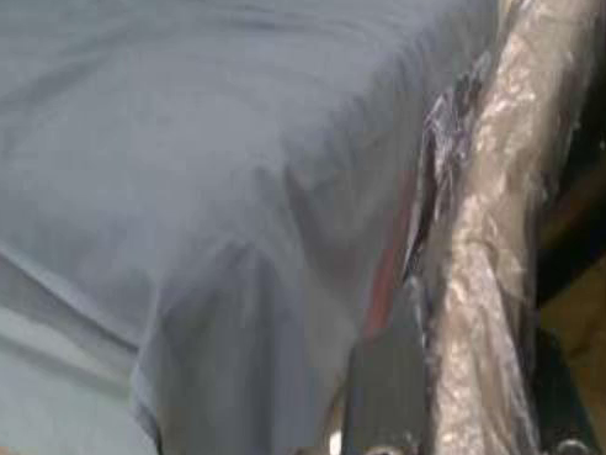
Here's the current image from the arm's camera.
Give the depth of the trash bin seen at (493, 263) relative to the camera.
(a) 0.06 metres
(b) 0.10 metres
b
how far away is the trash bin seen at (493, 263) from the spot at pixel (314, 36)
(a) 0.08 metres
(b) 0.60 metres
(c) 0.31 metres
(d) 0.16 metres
b
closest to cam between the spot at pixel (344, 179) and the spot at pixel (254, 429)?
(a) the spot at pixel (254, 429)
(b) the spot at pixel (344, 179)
a
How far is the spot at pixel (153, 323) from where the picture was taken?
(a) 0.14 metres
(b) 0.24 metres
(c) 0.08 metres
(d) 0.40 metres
d
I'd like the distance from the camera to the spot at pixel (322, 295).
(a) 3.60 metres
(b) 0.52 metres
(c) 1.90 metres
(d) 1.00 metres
b
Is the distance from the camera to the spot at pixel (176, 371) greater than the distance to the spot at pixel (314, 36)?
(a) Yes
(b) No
b
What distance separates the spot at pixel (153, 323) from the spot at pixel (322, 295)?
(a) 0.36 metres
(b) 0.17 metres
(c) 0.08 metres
b
